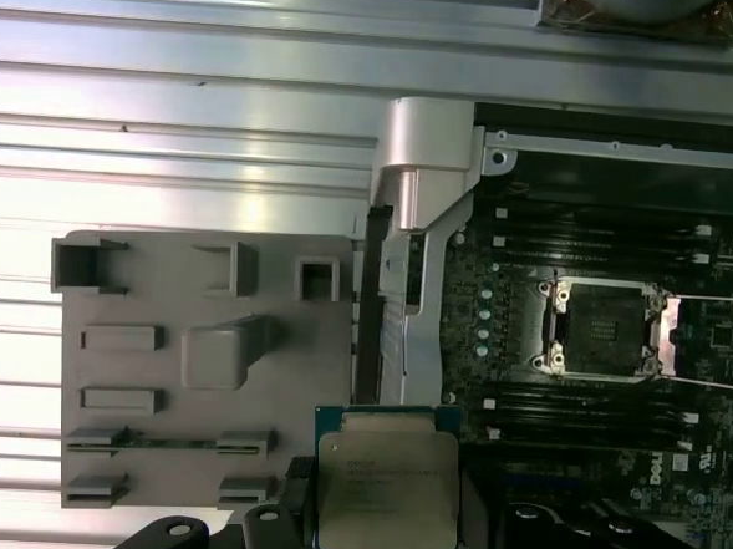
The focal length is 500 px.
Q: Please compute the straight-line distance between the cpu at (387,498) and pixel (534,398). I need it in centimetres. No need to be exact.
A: around 25 centimetres
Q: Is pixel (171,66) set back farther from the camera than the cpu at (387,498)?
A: yes
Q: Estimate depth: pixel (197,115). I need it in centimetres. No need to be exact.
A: around 38 centimetres
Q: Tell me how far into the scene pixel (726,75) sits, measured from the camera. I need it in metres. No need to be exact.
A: around 0.40 metres
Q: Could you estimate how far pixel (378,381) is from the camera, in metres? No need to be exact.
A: around 0.35 metres
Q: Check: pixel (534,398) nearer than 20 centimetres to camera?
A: no
